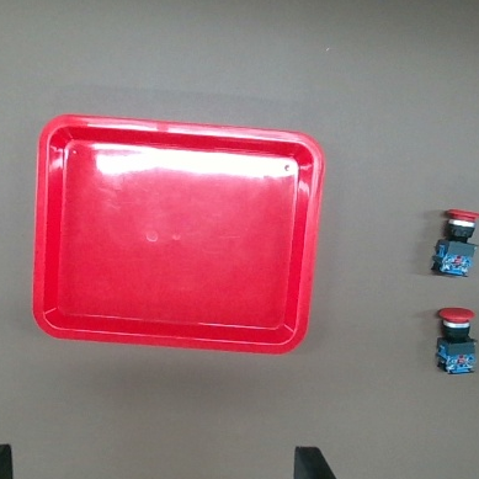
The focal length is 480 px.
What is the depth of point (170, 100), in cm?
57.0
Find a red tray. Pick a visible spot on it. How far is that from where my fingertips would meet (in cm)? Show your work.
Where the fingertips would meet: at (154, 456), depth ≈ 16.4 cm
Red tray: at (176, 228), depth ≈ 59.0 cm
Forward = object depth - fingertip depth = 59.0 - 16.4 = 42.6 cm
Right of the fingertips ≈ 0.0 cm
Down from the fingertips ≈ -12.1 cm
Total distance = √(forward² + right² + down²) = √(42.6² + 0.0² + (-12.1)²) = 44.3 cm
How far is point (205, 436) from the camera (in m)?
0.622
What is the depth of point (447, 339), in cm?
59.9
